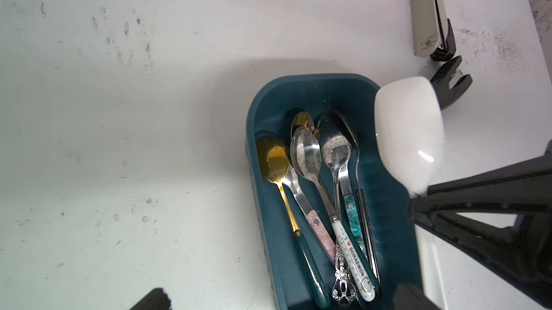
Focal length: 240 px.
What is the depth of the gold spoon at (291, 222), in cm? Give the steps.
Real size ≈ 17.0 cm
Edges: (266, 136), (313, 299)
Size in the image = √((313 - 266)² + (299 - 136)²) = 170 px
Depth = focal length × real size / size in the image = 240 × 17.0 / 170 = 24.0 cm
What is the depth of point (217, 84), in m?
0.26
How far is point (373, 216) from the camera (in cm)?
29.0
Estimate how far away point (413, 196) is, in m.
0.16
